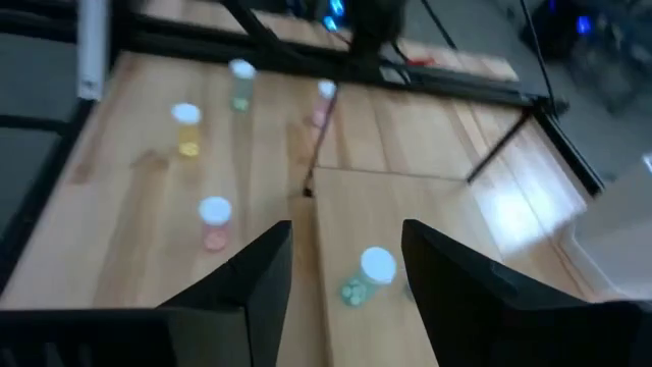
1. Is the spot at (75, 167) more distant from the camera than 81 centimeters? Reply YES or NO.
NO
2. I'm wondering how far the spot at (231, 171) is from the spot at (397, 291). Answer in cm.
Around 22.2 centimeters
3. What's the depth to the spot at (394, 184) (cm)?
Around 37.2 centimeters
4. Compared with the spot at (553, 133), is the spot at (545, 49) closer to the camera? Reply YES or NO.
NO
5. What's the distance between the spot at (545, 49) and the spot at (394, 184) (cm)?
Around 344.9 centimeters
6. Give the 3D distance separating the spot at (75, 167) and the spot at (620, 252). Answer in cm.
Around 60.2 centimeters
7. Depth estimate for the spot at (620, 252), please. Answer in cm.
Around 37.3 centimeters
